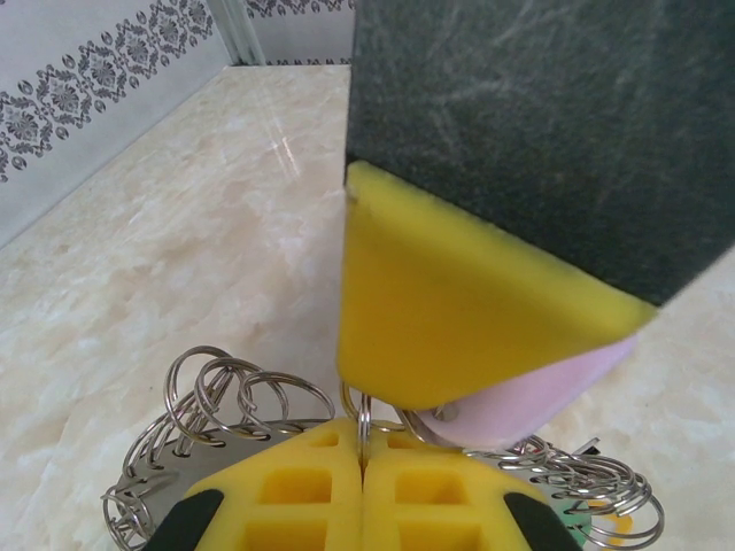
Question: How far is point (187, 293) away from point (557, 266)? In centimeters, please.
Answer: 34.1 centimeters

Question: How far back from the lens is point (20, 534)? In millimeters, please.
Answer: 248 millimeters

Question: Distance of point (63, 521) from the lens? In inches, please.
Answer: 9.7 inches

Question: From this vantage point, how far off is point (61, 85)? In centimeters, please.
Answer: 51.7 centimeters

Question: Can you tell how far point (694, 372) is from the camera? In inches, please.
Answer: 8.8 inches

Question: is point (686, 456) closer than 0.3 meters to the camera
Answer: yes

